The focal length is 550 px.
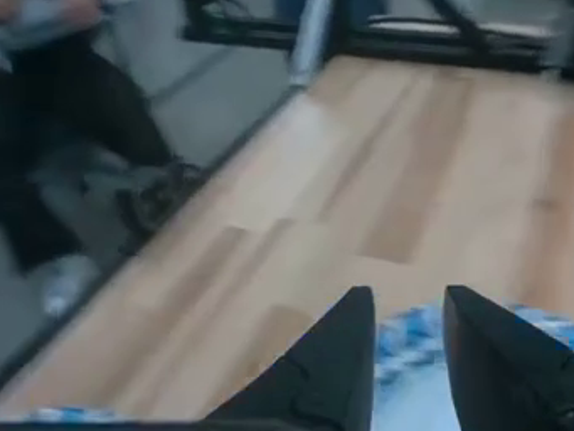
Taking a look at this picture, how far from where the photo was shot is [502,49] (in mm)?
718

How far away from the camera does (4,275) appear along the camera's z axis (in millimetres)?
1851

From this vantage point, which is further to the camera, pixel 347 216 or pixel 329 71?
pixel 329 71

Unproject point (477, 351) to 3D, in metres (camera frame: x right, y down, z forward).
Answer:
(0.031, 0.022, 0.085)

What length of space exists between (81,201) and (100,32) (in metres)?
0.617

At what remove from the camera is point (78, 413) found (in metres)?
0.334

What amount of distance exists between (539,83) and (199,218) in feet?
1.540

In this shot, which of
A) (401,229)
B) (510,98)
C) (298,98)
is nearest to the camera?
(401,229)

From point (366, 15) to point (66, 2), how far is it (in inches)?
46.38

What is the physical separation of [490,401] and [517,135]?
567mm

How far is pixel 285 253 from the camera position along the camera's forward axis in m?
0.481

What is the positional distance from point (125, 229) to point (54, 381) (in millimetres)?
148

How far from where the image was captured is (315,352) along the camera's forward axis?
7.5 centimetres

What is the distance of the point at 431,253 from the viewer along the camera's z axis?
45.6 cm

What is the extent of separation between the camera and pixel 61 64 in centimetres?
169.0

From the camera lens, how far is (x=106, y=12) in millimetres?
1737

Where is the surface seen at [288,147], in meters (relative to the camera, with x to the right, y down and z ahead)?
(0.004, -0.077, 0.621)

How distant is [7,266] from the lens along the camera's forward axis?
1887mm

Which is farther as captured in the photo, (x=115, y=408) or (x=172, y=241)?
(x=172, y=241)

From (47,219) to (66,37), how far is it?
21.68 inches

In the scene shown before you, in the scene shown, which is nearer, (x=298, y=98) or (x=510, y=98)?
(x=510, y=98)

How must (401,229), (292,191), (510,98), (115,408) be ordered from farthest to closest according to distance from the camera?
(510,98), (292,191), (401,229), (115,408)

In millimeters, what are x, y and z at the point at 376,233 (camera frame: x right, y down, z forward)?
(81, 16, 485)
